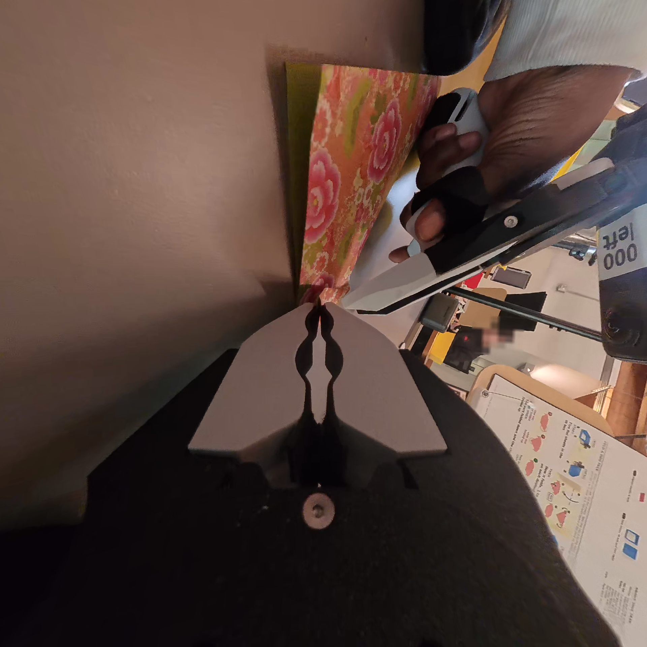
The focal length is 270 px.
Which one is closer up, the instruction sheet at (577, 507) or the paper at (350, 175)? paper
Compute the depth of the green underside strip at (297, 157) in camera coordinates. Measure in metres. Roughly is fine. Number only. 0.10
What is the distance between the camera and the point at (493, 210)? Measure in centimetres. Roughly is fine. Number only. 14
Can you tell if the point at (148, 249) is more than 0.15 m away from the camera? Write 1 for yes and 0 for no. 0
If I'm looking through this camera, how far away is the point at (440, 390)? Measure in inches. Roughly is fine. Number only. 3
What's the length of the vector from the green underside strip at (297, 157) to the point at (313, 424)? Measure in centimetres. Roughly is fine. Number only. 20
